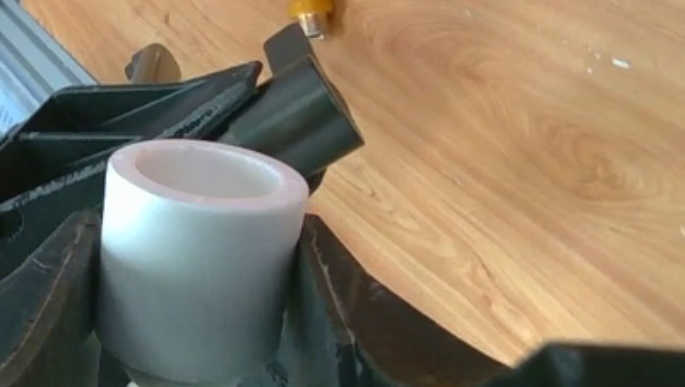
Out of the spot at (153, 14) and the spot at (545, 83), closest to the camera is the spot at (545, 83).
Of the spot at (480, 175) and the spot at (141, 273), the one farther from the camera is the spot at (480, 175).
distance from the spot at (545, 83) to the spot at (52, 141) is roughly 10.0 inches
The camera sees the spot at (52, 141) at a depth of 8.5 inches.
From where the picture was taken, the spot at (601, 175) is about 14.7 inches away.
